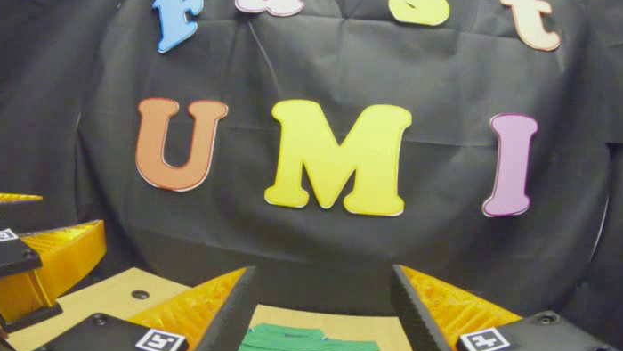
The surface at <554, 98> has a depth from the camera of 22.7 inches.
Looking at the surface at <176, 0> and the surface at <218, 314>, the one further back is the surface at <176, 0>.
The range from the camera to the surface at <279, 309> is 27.7 inches.
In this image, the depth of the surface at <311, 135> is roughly 27.1 inches.
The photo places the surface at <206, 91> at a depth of 28.8 inches.
